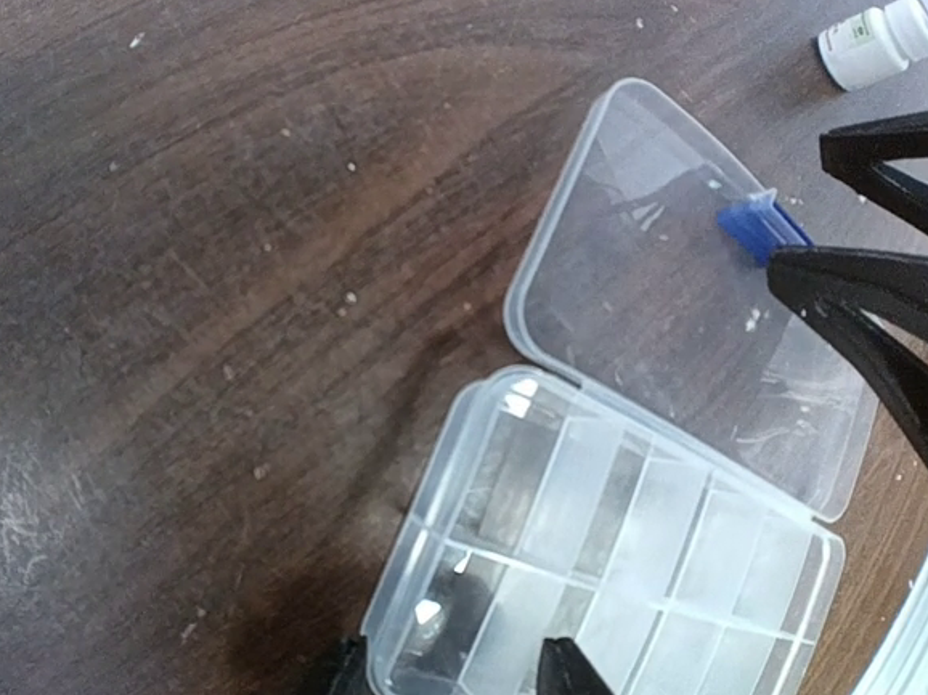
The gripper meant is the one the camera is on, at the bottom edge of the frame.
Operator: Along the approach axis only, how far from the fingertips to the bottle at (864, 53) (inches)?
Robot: About 5.0 in.
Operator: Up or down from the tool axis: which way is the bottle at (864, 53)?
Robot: It's up.
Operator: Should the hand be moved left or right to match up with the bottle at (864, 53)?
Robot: Right, judging by the image.
